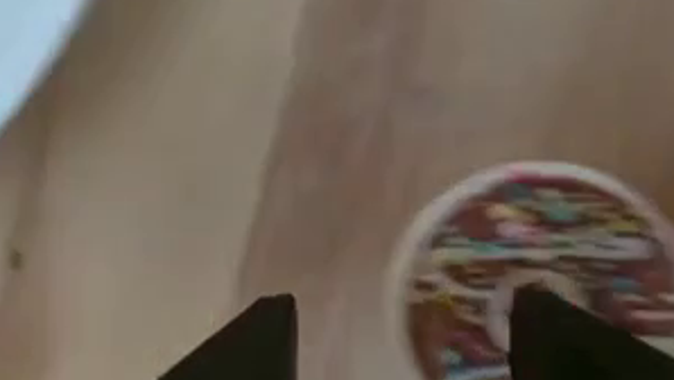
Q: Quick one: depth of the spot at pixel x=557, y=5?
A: That's 0.129 metres.
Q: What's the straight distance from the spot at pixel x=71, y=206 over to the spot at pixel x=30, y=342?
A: I'd say 0.033 metres.
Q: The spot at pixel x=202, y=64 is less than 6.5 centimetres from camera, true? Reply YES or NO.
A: NO
